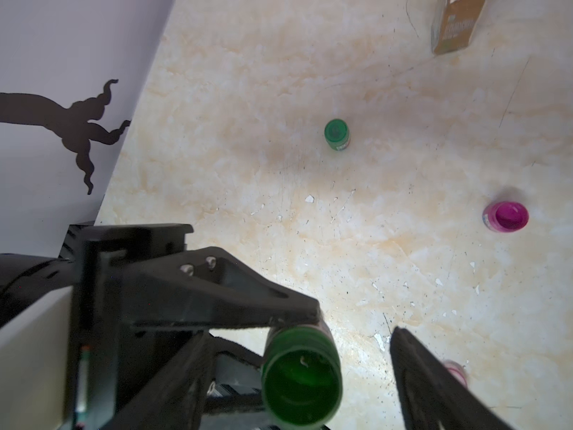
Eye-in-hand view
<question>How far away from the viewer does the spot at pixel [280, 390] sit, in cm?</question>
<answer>9.3 cm from the camera.</answer>
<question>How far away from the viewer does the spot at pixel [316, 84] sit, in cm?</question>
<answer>37.8 cm from the camera.</answer>
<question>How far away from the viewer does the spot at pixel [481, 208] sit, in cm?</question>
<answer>28.4 cm from the camera.</answer>
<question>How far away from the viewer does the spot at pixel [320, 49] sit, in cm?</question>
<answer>37.9 cm from the camera.</answer>
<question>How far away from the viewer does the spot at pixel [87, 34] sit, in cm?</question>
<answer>48.1 cm from the camera.</answer>
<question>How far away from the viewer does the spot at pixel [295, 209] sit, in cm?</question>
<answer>37.6 cm from the camera.</answer>
